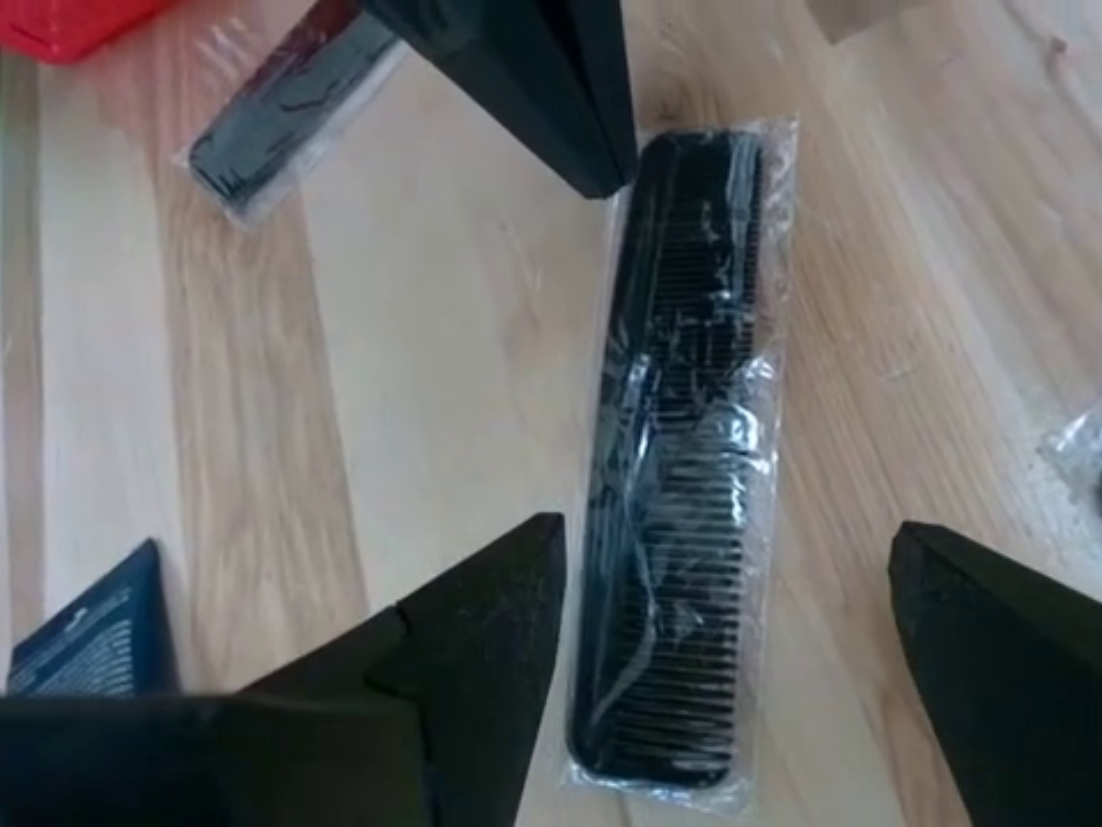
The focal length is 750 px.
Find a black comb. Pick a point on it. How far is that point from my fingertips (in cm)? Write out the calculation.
Where the fingertips would meet: at (729, 542), depth ≈ 10.9 cm
Black comb: at (653, 727), depth ≈ 12.9 cm
Ahead = object depth − fingertip depth = 12.9 − 10.9 = 2.0 cm
Right of the fingertips ≈ -1.1 cm
Down from the fingertips ≈ 3.5 cm
Total distance = √(ahead² + right² + down²) = √(2.0² + (-1.1)² + 3.5²) = 4.2 cm
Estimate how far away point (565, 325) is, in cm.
15.7
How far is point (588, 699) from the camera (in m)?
0.133
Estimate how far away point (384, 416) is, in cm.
16.5
